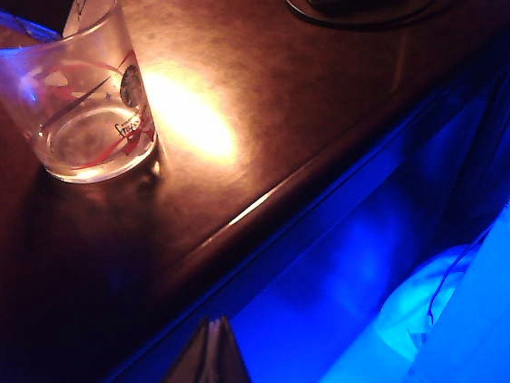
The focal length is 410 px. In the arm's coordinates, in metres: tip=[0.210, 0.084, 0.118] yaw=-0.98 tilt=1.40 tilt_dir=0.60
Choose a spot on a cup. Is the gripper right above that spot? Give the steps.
Cup: at (71, 91)
Where the gripper would land: below the image
Offset right in the image ≈ -0.085 m
Offset up in the image ≈ 0.130 m
Image right, in the arm's axes = (cos(yaw), sin(yaw)) = (cos(-0.98), sin(-0.98)) = (0.557, -0.830)
Image up, in the arm's axes = (-sin(yaw), cos(yaw)) = (0.830, 0.557)
Move = offset right × image right + offset up × image up = -0.085 × (0.557, -0.830) + 0.130 × (0.830, 0.557) = (0.061, 0.143) m
Target = tip + move = (0.210, 0.084) + (0.061, 0.143) = (0.271, 0.227) m
Distance to move = √(0.061² + 0.143²) = 0.155 m
Lined up (within 0.02 m)? 0.155 ≥ 0.02, so no
